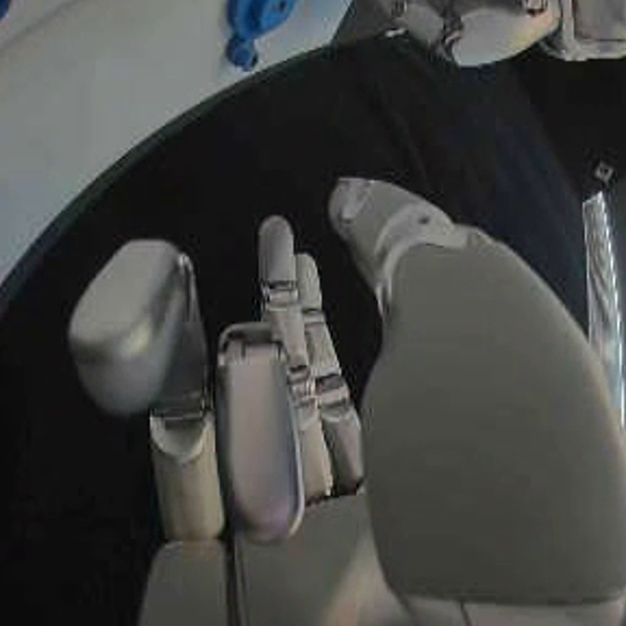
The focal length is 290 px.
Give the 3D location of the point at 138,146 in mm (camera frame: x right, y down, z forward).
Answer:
(-126, -90, 178)

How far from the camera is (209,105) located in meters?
0.21

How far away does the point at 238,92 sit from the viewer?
0.23 m

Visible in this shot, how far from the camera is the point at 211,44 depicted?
6.51 inches

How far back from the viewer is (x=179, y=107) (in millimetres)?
186

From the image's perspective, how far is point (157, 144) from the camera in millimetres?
189

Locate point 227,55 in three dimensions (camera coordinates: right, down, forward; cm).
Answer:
(-7.1, -14.9, 18.5)

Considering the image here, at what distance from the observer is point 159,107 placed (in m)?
0.17

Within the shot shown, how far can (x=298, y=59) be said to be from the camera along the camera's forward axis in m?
0.27

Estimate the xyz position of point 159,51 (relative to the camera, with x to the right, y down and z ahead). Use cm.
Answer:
(-9.5, -11.7, 13.5)

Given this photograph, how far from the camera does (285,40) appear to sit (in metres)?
0.23

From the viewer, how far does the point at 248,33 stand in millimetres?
167
